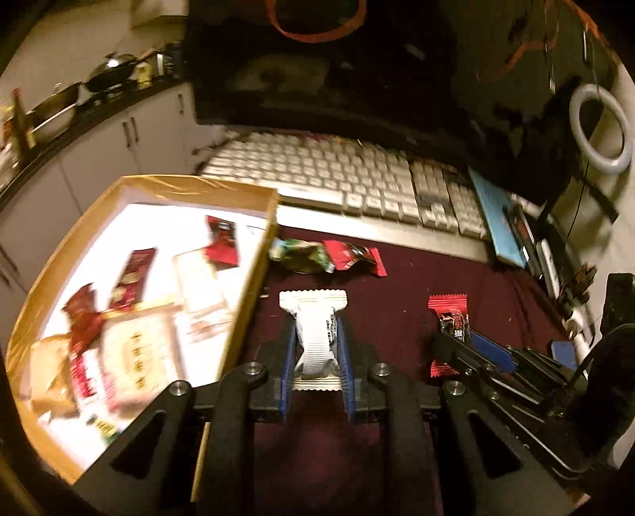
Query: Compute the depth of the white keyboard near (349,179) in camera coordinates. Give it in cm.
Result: 29.5 centimetres
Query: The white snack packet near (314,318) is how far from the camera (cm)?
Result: 10.8 centimetres
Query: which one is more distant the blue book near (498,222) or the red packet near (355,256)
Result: the blue book
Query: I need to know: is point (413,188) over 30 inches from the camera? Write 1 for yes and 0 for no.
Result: 0
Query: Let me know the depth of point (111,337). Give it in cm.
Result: 13.3 centimetres
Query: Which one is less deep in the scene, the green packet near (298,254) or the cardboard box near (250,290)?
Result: the cardboard box
